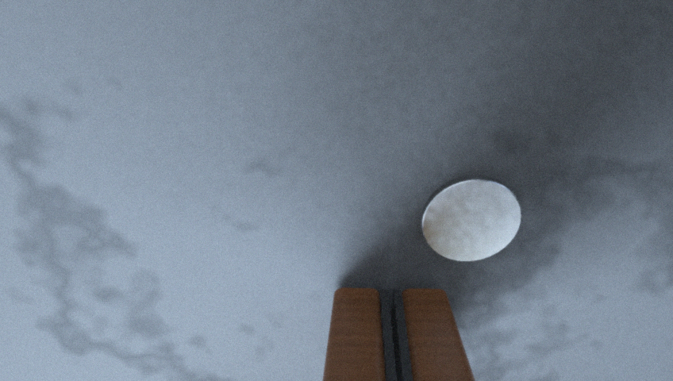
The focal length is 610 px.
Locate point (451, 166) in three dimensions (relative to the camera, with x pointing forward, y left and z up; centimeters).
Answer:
(10.9, -2.0, 0.4)

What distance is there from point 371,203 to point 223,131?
3.0 centimetres

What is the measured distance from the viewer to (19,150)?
0.106 meters

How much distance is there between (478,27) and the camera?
96mm

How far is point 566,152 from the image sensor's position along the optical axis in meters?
0.108

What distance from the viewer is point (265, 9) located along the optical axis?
0.309 feet

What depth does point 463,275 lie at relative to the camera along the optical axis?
123mm

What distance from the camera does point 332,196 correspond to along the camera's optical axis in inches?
4.43

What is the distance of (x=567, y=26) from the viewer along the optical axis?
0.317 feet

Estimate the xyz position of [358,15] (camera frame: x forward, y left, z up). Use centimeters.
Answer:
(9.5, -0.3, 2.7)

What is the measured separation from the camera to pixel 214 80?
100 mm
